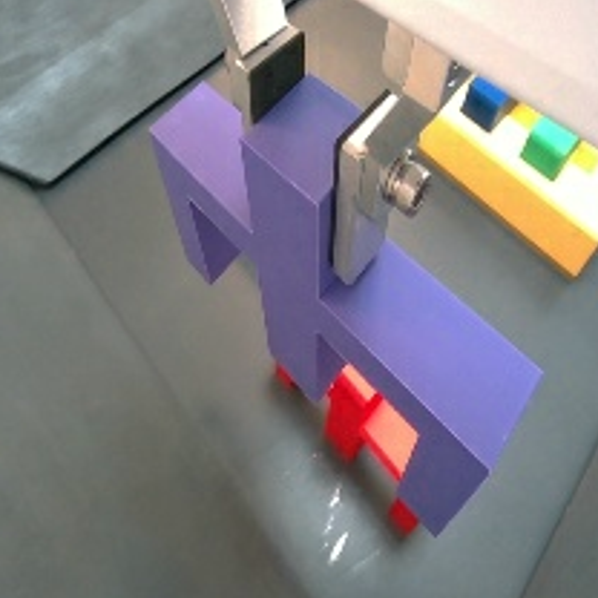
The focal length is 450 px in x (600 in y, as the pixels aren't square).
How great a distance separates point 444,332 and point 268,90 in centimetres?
7.6

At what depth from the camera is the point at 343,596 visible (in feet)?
1.130

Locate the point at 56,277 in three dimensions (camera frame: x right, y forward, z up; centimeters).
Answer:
(-23.0, 41.7, 1.5)

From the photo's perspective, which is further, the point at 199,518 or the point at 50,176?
the point at 50,176

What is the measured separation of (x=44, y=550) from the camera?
0.248 meters

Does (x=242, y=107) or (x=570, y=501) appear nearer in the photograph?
(x=242, y=107)

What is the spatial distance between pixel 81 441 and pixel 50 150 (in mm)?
306

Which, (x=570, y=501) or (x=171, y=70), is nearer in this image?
(x=570, y=501)

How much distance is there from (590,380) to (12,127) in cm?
62.4

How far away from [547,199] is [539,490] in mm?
209

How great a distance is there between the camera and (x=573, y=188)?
445 mm

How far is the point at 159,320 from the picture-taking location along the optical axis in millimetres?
441

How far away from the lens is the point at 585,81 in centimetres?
5.9

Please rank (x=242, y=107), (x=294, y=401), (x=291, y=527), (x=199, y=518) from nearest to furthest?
(x=242, y=107) → (x=199, y=518) → (x=291, y=527) → (x=294, y=401)

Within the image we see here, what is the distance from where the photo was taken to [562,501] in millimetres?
377

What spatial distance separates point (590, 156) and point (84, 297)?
1.685ft

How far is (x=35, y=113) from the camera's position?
0.494 meters

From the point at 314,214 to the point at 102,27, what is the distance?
521mm

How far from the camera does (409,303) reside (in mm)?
144

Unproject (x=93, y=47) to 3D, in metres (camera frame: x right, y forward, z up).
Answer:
(-0.242, 0.522, 0.223)

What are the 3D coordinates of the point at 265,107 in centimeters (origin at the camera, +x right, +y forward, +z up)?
(-1.0, 13.3, 4.2)

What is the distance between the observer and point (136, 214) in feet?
1.626

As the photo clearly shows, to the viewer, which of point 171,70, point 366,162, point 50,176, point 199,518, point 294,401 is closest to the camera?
point 366,162
